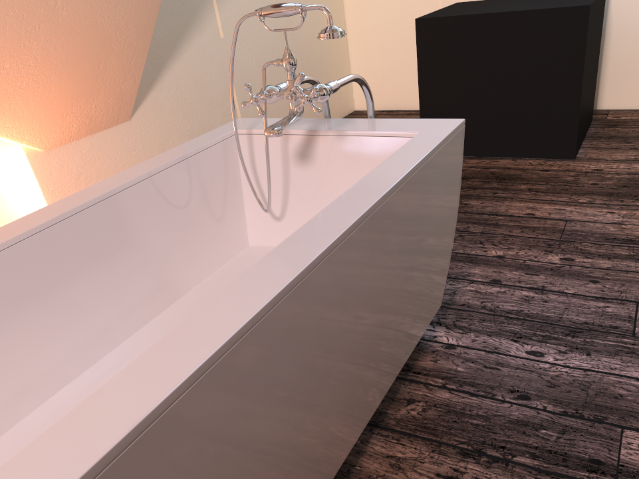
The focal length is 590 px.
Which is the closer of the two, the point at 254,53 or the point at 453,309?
the point at 453,309

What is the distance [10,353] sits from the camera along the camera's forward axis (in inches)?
50.5

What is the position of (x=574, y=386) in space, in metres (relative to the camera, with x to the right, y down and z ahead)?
(0.70, 0.40, 1.61)

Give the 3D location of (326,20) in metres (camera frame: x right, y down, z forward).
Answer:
(0.05, -1.60, 4.39)

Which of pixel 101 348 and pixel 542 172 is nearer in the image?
pixel 101 348

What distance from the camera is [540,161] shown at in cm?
328

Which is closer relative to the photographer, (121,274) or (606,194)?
(121,274)

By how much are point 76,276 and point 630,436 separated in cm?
141

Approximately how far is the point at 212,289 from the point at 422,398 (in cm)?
68

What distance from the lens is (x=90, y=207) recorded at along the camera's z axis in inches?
56.9

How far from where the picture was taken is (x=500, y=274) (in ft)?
7.24

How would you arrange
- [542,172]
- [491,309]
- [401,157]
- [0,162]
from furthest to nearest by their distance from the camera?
1. [542,172]
2. [0,162]
3. [491,309]
4. [401,157]

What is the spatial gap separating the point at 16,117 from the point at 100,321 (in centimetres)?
108

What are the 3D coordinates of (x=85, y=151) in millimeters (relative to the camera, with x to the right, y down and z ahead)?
(-1030, -388, 2610)

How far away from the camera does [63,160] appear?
2515mm

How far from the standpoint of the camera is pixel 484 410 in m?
1.57

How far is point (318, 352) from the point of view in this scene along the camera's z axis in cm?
107

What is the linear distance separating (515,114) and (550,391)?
2056mm

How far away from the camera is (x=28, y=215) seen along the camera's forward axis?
1393mm

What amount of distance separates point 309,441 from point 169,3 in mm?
2554

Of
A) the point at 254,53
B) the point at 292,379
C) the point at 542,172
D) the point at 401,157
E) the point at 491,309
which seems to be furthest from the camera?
the point at 254,53

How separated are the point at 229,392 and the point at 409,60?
4136 mm

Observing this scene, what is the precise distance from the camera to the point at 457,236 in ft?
8.32
